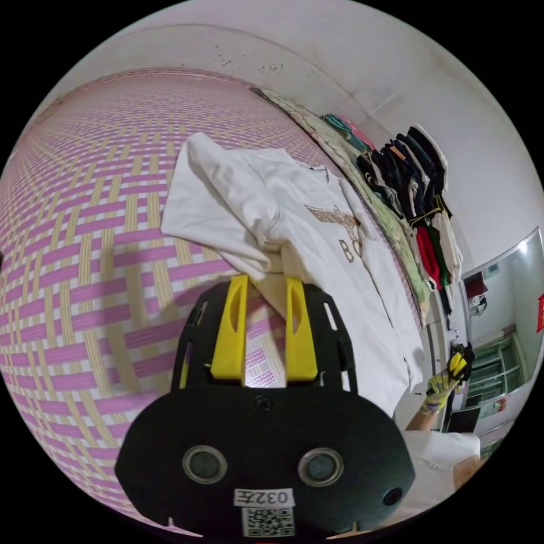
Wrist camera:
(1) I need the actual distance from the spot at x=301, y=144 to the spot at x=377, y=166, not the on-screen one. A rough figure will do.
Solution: 421 millimeters
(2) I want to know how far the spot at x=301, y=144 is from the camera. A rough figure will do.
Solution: 578 millimeters
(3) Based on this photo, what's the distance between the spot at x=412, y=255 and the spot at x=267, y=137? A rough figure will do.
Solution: 796 millimeters
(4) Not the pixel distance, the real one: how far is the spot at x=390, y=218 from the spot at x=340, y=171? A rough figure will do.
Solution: 345 millimeters
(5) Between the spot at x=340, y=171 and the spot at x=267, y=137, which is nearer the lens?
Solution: The spot at x=267, y=137
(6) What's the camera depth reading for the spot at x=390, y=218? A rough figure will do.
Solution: 646 millimeters
